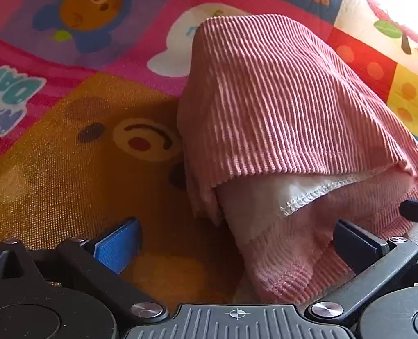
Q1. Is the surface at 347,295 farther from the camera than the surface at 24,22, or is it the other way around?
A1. The surface at 24,22.

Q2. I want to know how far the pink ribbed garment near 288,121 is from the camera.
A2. About 163 millimeters.

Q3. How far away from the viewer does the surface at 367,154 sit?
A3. About 179 millimeters.

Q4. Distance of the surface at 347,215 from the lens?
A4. About 174 millimeters.

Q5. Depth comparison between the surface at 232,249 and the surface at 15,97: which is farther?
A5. The surface at 15,97.

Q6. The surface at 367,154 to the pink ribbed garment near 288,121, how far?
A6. About 63 millimeters.

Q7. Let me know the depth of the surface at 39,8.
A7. About 309 millimeters.

